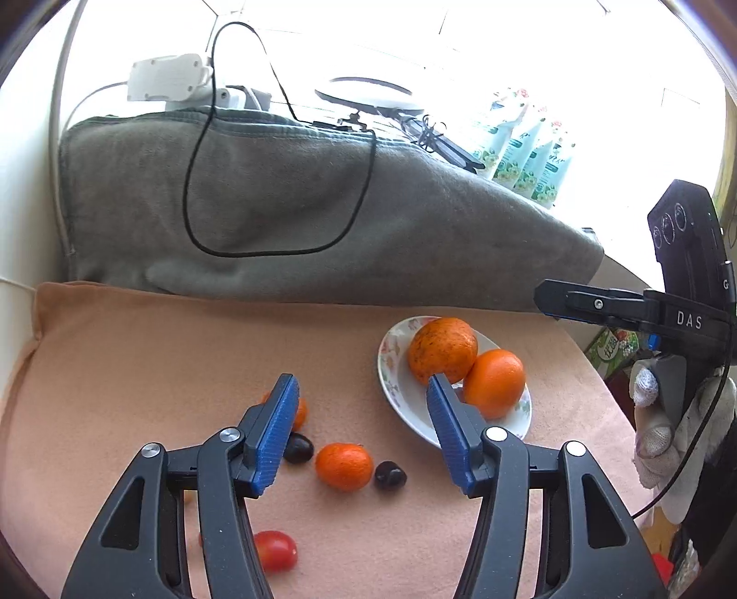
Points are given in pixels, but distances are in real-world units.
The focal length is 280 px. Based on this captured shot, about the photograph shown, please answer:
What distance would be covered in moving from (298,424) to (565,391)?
379 mm

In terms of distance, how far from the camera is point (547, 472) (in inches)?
2.30

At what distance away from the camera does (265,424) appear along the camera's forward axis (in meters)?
0.081

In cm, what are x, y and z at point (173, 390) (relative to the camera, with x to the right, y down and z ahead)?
(-16.2, 7.2, 19.4)

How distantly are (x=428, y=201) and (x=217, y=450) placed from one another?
10.35 inches

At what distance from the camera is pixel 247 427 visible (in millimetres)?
79

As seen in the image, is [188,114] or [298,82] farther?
[298,82]

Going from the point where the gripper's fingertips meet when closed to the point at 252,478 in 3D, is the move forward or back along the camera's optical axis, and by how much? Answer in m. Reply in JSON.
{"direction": "back", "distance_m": 0.068}

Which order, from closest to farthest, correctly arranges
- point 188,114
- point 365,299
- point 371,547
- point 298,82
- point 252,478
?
point 252,478, point 371,547, point 188,114, point 365,299, point 298,82

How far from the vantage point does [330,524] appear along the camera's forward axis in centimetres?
15.5

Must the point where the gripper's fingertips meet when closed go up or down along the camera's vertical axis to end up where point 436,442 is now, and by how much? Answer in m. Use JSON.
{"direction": "down", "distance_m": 0.071}

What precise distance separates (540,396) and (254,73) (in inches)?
44.35

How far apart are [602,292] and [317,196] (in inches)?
9.03

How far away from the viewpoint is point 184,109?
0.570ft

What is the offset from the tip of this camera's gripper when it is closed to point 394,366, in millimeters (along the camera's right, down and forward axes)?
(31, 23, 138)

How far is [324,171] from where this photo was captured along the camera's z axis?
0.225 metres

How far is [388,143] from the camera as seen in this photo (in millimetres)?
245

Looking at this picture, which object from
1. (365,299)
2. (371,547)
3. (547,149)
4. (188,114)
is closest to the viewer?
(371,547)

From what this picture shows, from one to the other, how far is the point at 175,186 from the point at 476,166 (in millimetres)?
334

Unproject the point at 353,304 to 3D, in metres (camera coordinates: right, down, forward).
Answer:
(-0.011, -0.002, 0.320)

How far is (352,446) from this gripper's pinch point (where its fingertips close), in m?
0.080

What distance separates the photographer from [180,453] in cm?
6.6

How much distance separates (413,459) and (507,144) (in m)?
0.517

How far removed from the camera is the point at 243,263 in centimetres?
25.7

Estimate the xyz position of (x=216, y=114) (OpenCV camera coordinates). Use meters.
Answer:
(-0.118, -0.154, 0.165)

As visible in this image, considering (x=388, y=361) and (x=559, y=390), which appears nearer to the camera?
(x=388, y=361)
